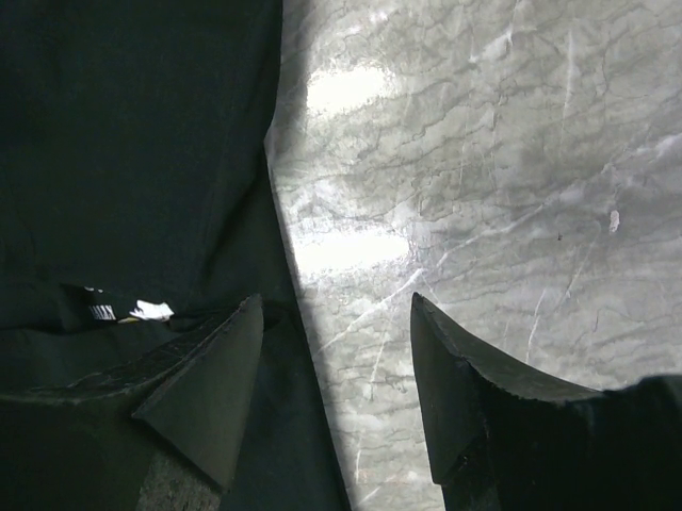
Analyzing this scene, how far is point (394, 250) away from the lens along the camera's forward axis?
20.3 centimetres

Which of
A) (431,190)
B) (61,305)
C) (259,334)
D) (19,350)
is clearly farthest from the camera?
(19,350)

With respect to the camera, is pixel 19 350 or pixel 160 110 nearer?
pixel 160 110

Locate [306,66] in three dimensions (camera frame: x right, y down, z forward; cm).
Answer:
(-1.9, -8.3, 18.5)

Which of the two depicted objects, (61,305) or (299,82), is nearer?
(299,82)

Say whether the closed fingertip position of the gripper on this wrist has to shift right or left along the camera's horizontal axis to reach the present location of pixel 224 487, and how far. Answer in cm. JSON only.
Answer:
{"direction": "left", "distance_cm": 2.6}

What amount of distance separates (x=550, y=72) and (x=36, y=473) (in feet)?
0.601

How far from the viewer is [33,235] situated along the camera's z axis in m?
0.263

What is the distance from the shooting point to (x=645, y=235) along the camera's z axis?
0.549ft

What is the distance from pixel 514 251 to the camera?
186mm

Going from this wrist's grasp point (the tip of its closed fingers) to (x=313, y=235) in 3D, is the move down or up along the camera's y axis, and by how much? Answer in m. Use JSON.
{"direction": "up", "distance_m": 0.027}

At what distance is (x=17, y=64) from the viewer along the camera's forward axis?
0.213 metres

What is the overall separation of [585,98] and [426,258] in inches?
3.59

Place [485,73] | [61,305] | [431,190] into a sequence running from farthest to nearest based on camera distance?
[61,305], [431,190], [485,73]

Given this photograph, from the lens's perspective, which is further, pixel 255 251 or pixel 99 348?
pixel 99 348

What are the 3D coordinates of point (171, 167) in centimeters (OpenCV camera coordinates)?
(-9.2, -4.4, 21.6)

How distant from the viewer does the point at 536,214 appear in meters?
0.177

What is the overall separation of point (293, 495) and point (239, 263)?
0.170 meters

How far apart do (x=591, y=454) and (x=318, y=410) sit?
0.226m

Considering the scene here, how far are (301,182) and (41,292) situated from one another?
21.0 centimetres

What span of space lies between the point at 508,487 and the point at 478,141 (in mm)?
142

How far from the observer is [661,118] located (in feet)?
0.499

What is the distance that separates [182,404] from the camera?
7.9cm

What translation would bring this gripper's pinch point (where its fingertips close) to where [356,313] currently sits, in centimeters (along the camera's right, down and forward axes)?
(0.9, 1.4, 7.4)

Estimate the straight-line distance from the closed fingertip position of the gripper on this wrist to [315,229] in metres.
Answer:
0.071

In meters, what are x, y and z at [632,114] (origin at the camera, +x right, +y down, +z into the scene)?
(0.105, -0.052, 0.154)

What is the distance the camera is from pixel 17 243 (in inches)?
10.61
